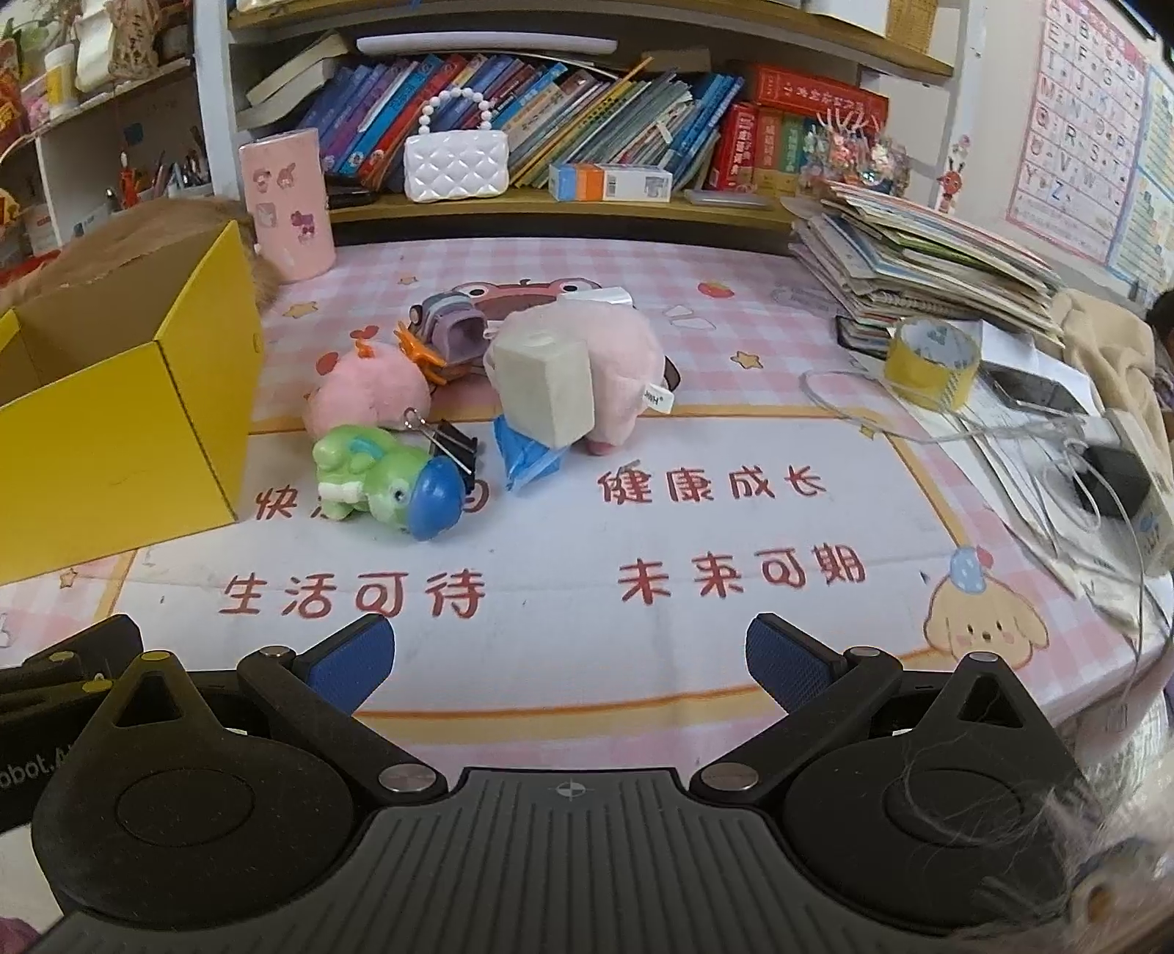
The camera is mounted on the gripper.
The true width of the white block at x=540, y=369 is 47 mm.
The distance from the camera to the pink plush toy at x=368, y=385 is 289 mm.
Looking at the cat and the yellow box at x=128, y=376, the one further back is the cat.
Taking depth into account, the white block at x=540, y=369 and the yellow box at x=128, y=376 are 194 mm apart.
In this image, the depth of the white block at x=540, y=369 is roughly 246 mm.
